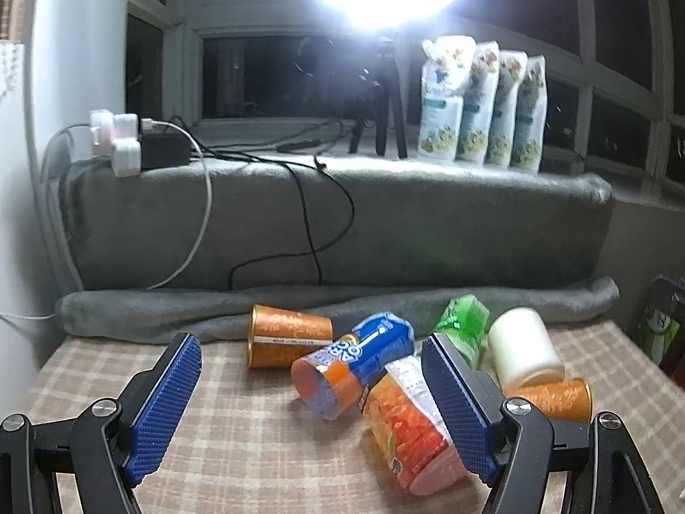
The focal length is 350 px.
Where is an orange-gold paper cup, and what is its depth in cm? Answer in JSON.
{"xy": [282, 336], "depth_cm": 33.4}
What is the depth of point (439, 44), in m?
0.514
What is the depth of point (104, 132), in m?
0.330
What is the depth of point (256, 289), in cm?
41.6
